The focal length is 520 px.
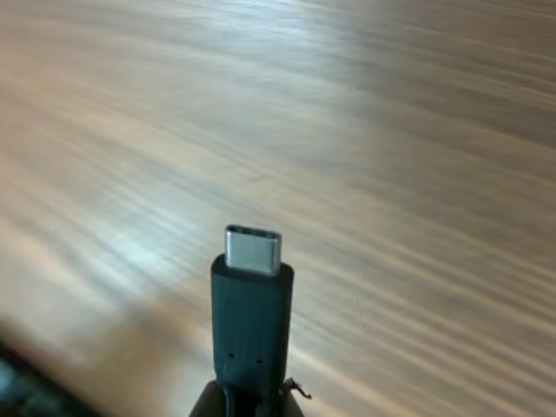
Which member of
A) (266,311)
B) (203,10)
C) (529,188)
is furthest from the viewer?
(203,10)

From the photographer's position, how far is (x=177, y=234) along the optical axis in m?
0.313

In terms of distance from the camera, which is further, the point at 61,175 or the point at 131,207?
the point at 61,175

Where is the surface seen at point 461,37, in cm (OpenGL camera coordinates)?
(7.8, 7.3, -22.5)

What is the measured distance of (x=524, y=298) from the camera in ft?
0.756

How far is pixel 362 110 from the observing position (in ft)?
0.817

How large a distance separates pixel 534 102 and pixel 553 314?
90mm

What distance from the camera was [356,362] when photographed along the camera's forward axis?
27.3 centimetres

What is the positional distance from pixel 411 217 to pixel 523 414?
0.335 feet

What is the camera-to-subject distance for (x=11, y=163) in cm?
37.4

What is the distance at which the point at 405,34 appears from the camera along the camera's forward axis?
0.768 ft

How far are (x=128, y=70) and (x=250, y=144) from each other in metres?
0.095

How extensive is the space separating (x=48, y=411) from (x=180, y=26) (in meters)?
0.282

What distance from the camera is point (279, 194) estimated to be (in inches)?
10.90

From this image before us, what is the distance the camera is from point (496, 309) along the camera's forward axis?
23.7 cm

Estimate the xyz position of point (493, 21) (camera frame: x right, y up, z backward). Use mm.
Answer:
(88, 77, -218)

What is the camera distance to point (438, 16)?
22.7 centimetres

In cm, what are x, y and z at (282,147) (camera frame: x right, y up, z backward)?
(0.2, 3.2, -27.1)

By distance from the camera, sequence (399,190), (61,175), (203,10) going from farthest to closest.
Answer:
(61,175) > (203,10) > (399,190)

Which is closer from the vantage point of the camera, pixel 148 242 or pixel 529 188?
pixel 529 188

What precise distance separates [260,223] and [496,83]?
0.134 meters

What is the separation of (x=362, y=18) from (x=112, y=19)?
15.6 cm

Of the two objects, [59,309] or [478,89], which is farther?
[59,309]
